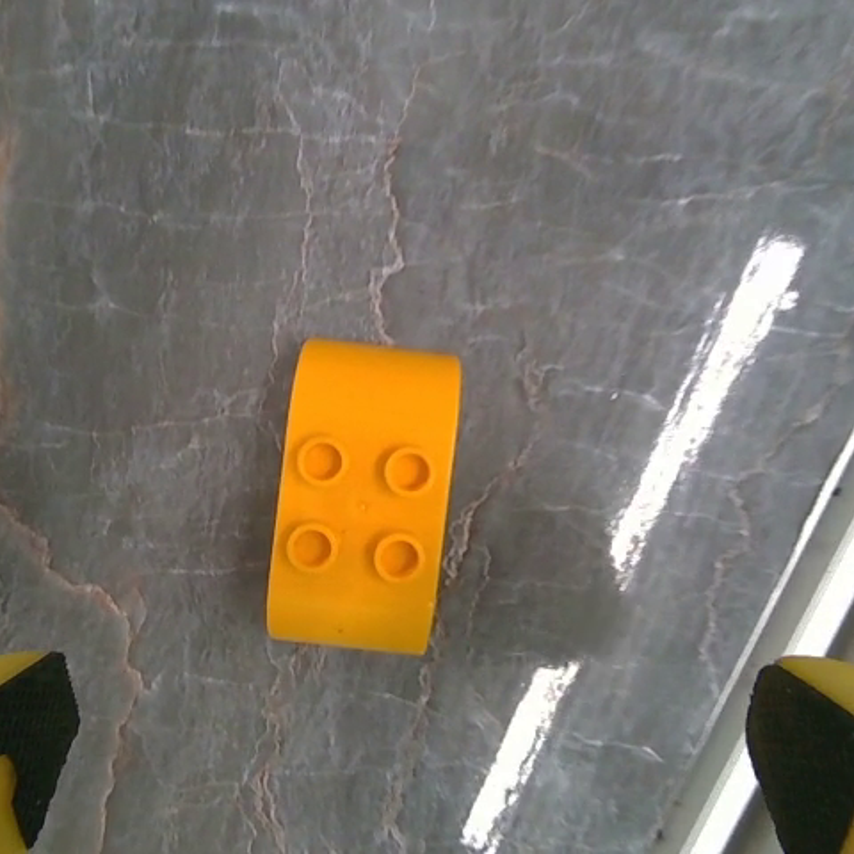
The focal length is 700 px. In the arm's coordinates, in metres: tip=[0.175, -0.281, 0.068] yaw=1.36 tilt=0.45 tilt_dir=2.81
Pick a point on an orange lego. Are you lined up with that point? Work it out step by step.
Orange lego: pixel (365, 495)
Going straight down, the gripper lands at: (403, 612)
Offset right in the image ≈ -0.008 m
Offset up in the image ≈ 0.022 m
Image right, in the arm's axes = (cos(yaw), sin(yaw)) = (cos(1.36), sin(1.36)) = (0.209, 0.978)
Image up, in the arm's axes = (-sin(yaw), cos(yaw)) = (-0.978, 0.209)
Move = offset right × image right + offset up × image up = -0.008 × (0.209, 0.978) + 0.022 × (-0.978, 0.209) = (-0.023, -0.003) m
New position = tip + move = (0.175, -0.281) + (-0.023, -0.003) = (0.152, -0.284) m
Length of the move = √((-0.023)² + (-0.003)²) = 0.023 m
Lined up (within 0.02 m)? 0.023 ≥ 0.02, so no
